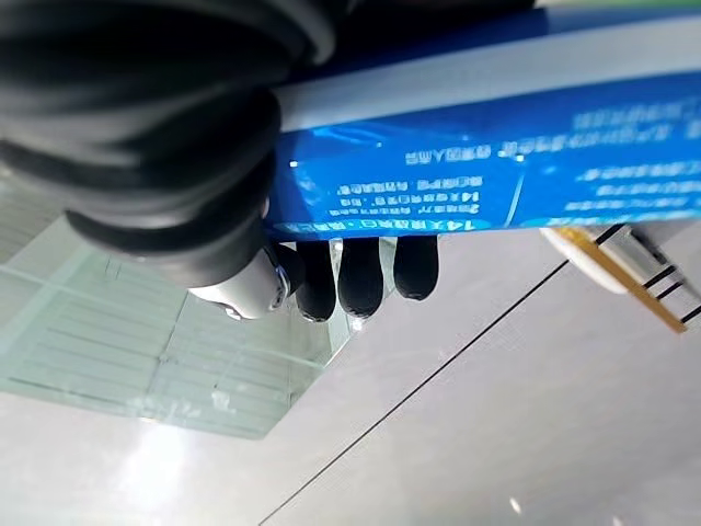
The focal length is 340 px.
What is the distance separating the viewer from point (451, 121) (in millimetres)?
68

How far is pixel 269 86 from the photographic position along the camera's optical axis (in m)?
0.065

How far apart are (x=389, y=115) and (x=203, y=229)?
43 mm

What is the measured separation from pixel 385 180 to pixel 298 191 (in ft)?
0.070

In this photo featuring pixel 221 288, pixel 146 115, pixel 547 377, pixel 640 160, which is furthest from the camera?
pixel 547 377

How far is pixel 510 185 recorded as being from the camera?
0.077 meters

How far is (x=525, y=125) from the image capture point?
0.065 meters

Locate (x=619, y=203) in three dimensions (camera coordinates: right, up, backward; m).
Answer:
(0.065, 0.018, -0.079)

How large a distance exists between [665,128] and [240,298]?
0.322ft

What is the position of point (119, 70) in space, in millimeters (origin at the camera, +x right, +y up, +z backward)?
(-26, 25, -41)

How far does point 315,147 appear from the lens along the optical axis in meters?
0.075

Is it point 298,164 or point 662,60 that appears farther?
point 298,164

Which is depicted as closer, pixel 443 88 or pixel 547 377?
pixel 443 88

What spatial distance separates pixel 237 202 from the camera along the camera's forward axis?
0.067 m

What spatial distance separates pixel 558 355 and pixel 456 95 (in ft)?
2.490

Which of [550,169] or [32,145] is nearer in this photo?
[32,145]

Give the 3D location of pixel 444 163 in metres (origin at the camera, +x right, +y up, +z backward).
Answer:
(0.024, 0.026, -0.076)

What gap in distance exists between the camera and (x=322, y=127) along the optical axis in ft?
0.236

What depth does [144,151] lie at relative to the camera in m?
0.050

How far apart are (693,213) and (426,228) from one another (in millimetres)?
66

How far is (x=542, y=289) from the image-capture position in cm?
58.0

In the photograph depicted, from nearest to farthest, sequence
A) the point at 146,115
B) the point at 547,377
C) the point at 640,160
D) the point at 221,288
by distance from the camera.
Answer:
the point at 146,115, the point at 640,160, the point at 221,288, the point at 547,377

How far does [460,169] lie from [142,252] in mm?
68
